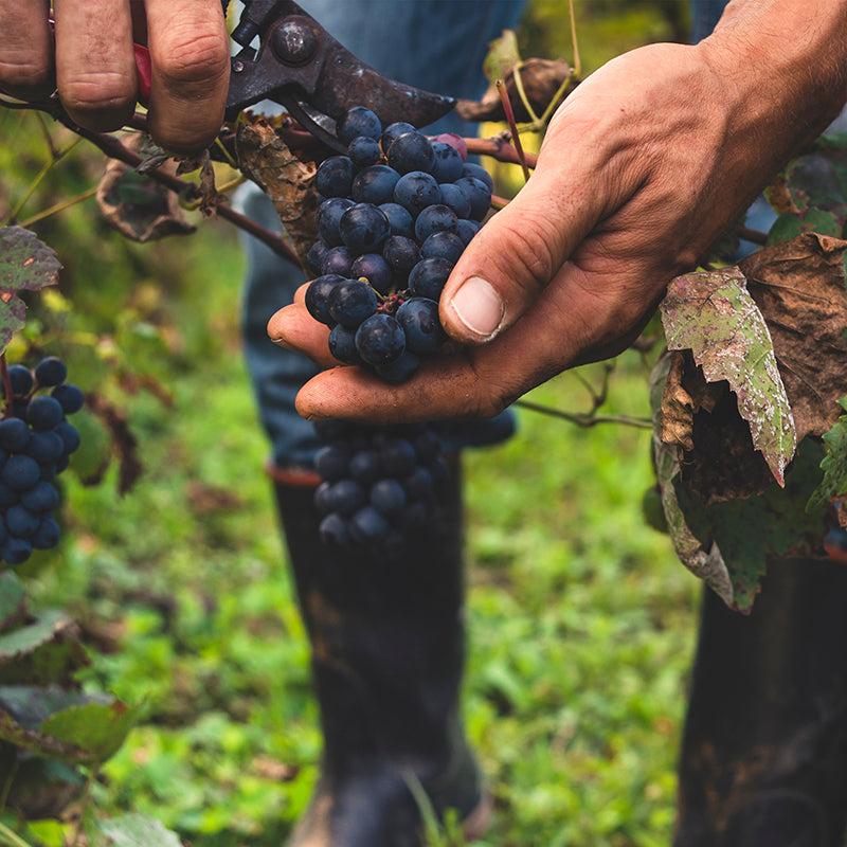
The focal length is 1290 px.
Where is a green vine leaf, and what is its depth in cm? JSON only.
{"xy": [733, 354], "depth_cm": 36.9}
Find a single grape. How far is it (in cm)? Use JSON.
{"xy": [421, 325], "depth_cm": 36.3}
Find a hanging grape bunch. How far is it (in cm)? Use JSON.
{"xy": [391, 241], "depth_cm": 37.2}
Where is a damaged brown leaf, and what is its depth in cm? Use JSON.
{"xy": [281, 180], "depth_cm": 39.9}
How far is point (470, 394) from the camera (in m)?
0.388
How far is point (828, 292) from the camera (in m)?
0.393
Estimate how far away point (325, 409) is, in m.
0.384
